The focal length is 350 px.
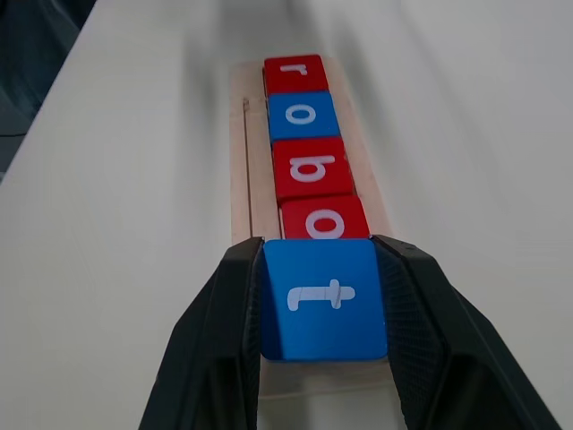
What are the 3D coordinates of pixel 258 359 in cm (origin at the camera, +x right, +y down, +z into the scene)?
(-0.5, 3.1, 7.5)

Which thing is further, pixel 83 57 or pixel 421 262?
pixel 83 57

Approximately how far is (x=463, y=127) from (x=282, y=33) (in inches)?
5.11

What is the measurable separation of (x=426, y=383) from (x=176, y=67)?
209 mm

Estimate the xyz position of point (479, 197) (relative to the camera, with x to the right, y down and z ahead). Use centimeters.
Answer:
(8.5, -0.7, 15.1)

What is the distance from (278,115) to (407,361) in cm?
10.3

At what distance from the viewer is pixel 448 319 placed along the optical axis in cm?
6.4

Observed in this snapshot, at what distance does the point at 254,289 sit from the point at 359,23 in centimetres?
21.5

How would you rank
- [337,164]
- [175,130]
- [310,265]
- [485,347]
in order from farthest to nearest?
[175,130] > [337,164] > [310,265] > [485,347]

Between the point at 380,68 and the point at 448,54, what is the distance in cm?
4.4

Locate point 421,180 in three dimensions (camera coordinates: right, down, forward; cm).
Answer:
(6.1, -1.5, 15.6)

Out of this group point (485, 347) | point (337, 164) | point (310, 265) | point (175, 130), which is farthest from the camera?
point (175, 130)

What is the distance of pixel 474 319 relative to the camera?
0.213ft

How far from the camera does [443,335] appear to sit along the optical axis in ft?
0.203

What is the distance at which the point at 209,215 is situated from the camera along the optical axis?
0.498 feet

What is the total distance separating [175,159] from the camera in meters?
0.172

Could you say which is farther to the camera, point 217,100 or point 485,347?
point 217,100

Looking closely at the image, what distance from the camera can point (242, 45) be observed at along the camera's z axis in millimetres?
223

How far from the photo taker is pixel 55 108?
0.654 feet

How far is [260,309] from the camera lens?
8.4 cm

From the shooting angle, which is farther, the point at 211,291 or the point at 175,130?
the point at 175,130

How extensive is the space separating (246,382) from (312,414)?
0.149ft

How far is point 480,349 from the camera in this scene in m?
0.061
